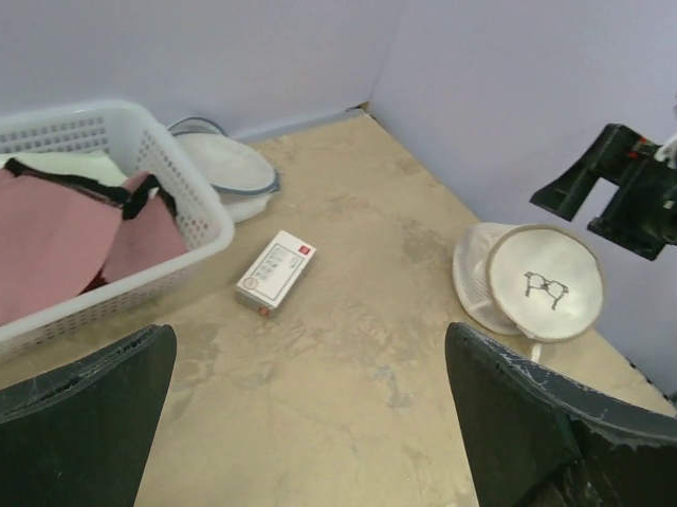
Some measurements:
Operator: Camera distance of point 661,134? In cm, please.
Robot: 58.8 centimetres.
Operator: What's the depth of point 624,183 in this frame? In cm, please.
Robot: 44.4 centimetres.
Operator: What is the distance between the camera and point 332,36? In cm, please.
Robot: 72.9 centimetres.
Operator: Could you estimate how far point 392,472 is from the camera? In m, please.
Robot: 0.480 metres.
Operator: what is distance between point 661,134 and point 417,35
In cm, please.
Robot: 41.9 centimetres.
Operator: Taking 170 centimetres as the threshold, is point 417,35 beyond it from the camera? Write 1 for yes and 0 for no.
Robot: 0
